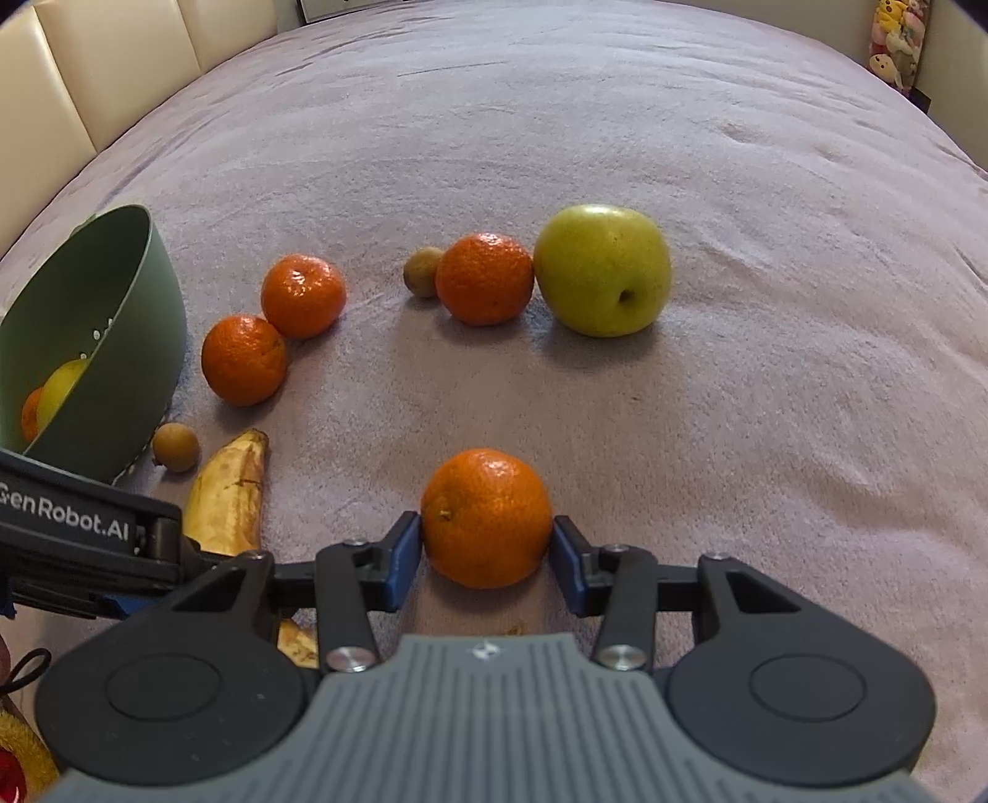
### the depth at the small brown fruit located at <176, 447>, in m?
0.192 m

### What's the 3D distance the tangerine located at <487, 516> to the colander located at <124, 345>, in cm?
17.9 cm

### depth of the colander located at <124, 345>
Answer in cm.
16.2 cm

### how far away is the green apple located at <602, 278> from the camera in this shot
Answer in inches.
7.1 in

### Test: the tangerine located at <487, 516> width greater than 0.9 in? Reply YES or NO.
YES

